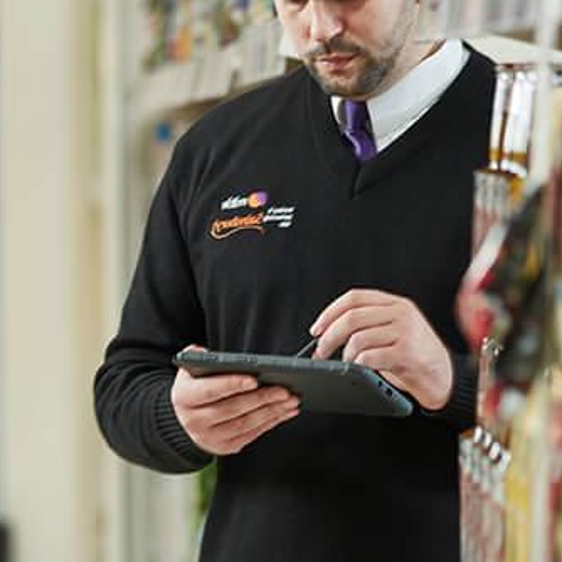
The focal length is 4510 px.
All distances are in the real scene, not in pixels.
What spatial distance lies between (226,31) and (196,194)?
203cm

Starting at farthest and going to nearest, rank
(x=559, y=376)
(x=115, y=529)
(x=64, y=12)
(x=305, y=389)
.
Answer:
(x=64, y=12)
(x=115, y=529)
(x=305, y=389)
(x=559, y=376)

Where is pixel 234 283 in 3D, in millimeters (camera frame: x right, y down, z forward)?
(-49, 3, 4828)

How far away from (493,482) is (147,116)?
5225 millimetres

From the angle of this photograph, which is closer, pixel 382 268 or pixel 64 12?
pixel 382 268

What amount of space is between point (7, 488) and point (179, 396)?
927 cm

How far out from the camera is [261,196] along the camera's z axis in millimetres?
4779

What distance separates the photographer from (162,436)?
4914 mm

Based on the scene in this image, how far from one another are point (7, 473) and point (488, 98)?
923cm

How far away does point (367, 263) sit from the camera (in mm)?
4678

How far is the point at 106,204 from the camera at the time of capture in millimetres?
10286

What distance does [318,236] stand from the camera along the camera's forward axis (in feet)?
15.5

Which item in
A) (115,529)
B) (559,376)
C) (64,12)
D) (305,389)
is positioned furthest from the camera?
(64,12)

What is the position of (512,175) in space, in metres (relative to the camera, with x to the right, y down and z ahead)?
(0.20, -0.09, 3.99)

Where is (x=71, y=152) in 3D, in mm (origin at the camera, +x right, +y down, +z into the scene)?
(-604, -371, 13010)

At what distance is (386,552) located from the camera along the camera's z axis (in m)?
4.73

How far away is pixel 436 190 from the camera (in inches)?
184

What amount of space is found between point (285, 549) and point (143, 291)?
479 mm

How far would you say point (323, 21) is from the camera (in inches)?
177

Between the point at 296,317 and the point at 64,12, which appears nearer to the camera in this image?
the point at 296,317

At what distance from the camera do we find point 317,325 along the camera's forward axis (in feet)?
14.9

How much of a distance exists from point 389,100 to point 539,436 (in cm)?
138

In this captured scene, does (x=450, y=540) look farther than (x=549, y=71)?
Yes
